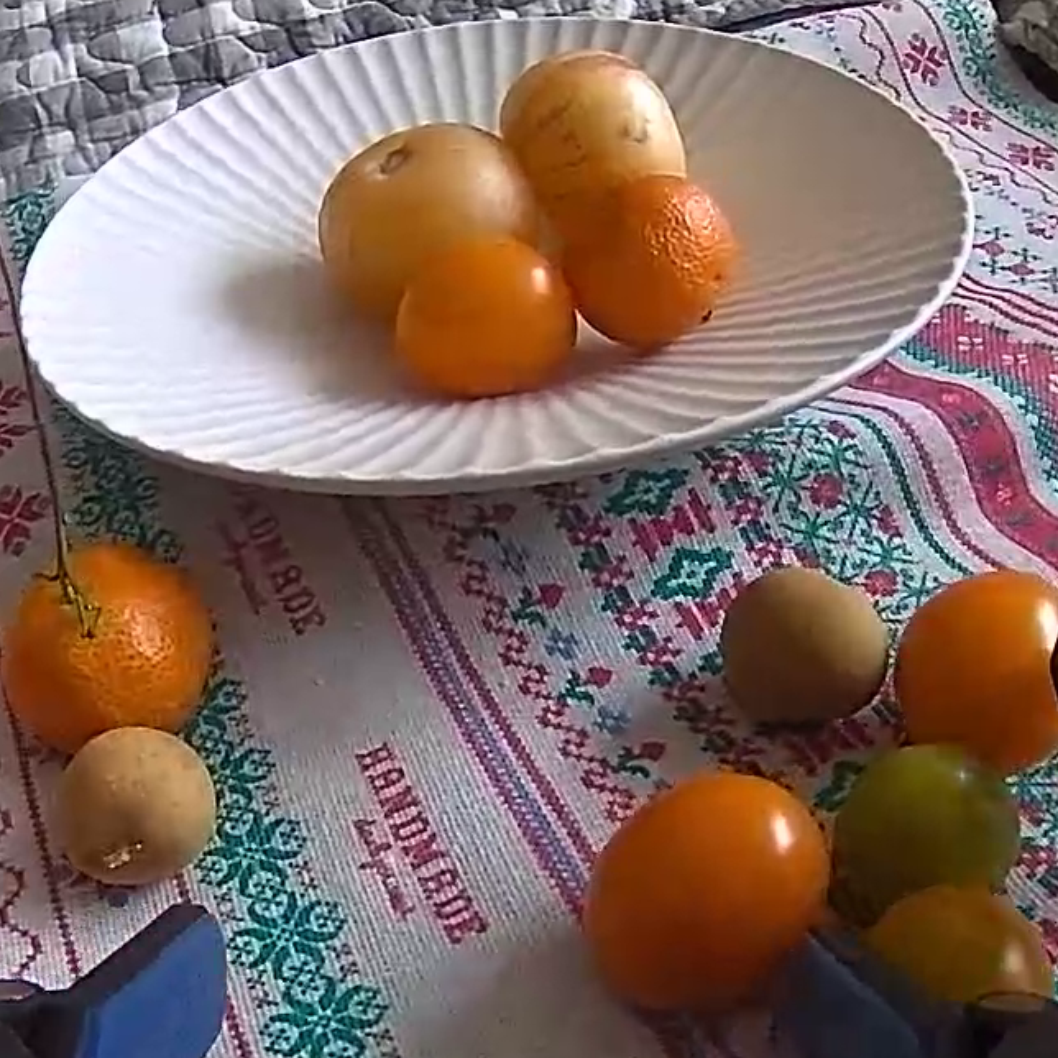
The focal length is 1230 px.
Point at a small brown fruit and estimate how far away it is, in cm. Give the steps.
Pixel: (802, 636)
Edge pixels: (722, 645), (887, 645)
Apparent size = 887 - 722 = 165 px
True size ≈ 2.7 cm
Depth = focal length × true size / apparent size = 1230 × 2.7 / 165 = 20.1 cm
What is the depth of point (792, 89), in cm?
29.3
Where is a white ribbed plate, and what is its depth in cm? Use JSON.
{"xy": [191, 326], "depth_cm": 26.3}
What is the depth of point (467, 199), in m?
0.256
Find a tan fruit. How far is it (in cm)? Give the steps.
Pixel: (437, 184)
Edge pixels: (324, 260), (517, 164)
Apparent size = √((517 - 324)² + (260 - 164)²) = 216 px
True size ≈ 4.9 cm
Depth = focal length × true size / apparent size = 1230 × 4.9 / 216 = 27.9 cm
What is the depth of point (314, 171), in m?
0.311
